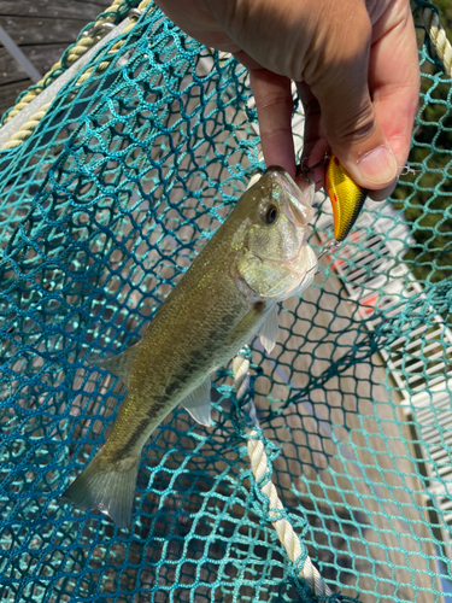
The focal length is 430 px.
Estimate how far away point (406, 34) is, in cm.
23.4
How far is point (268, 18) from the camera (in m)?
0.176
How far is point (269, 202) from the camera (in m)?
0.218
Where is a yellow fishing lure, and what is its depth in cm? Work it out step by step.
Location: (342, 198)
Edge pixels: (333, 153), (342, 240)
Size in the image = √((342 − 333)² + (240 − 153)²) = 87 px
True size ≈ 4.3 cm
Depth = focal length × true size / size in the image = 430 × 4.3 / 87 = 21.3 cm
